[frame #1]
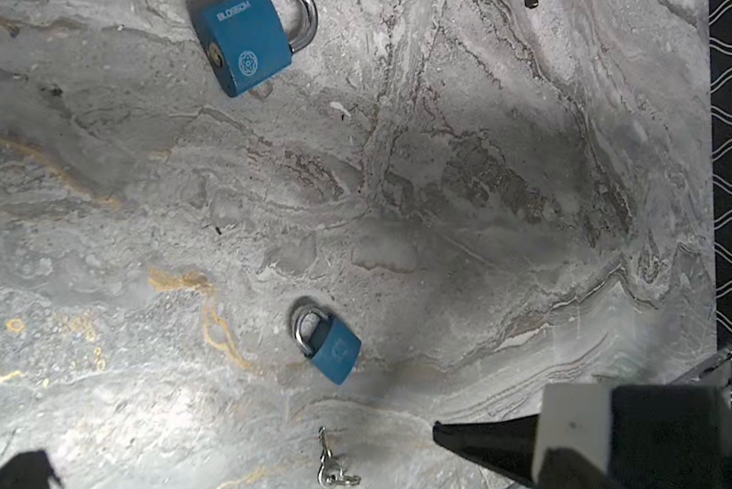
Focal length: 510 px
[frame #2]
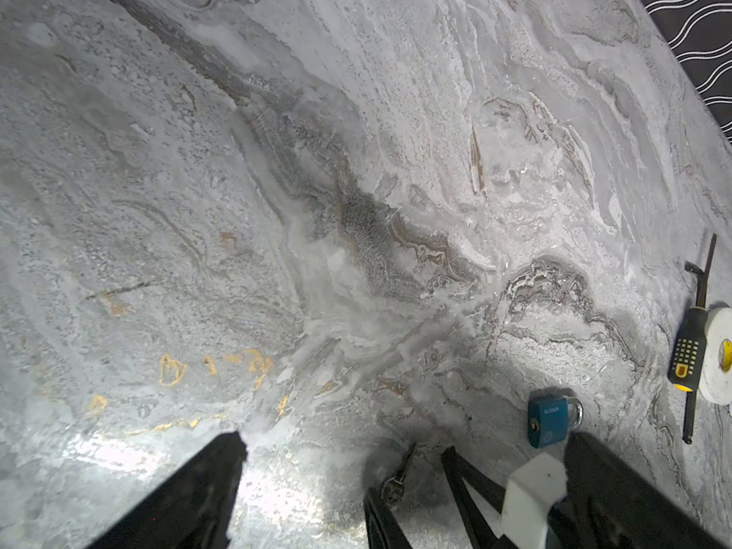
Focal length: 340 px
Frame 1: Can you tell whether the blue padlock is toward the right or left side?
left

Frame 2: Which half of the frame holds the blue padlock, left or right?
right

